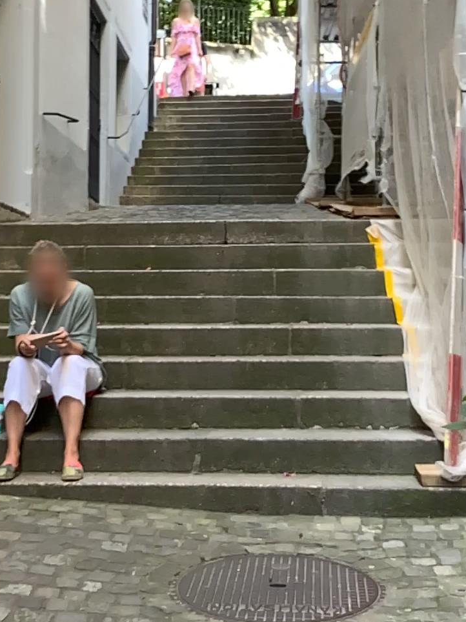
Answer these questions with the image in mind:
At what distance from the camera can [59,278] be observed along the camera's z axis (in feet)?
15.6

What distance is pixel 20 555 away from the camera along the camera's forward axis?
3.69m

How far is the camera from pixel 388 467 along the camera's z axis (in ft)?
16.1

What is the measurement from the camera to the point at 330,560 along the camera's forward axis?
12.4 ft

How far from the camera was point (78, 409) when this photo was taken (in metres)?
4.86

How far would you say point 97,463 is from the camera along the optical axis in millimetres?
4904
